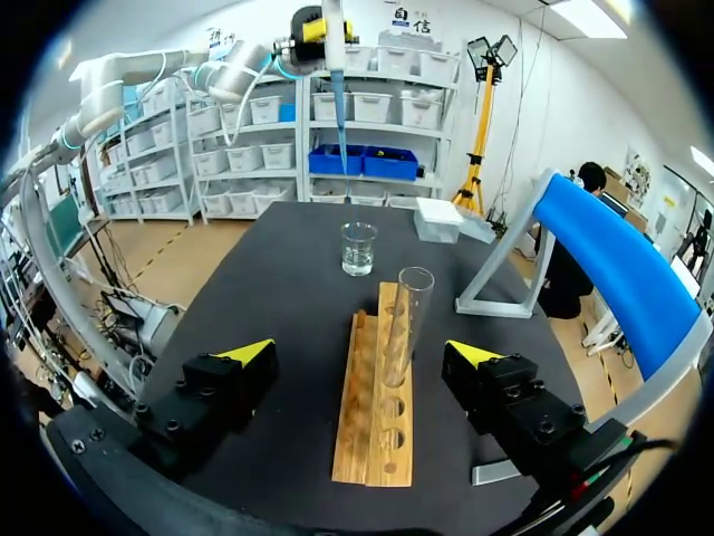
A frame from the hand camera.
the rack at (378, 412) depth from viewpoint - 17.0 cm
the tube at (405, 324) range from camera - 14.3 cm
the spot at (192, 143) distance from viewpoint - 158.8 cm
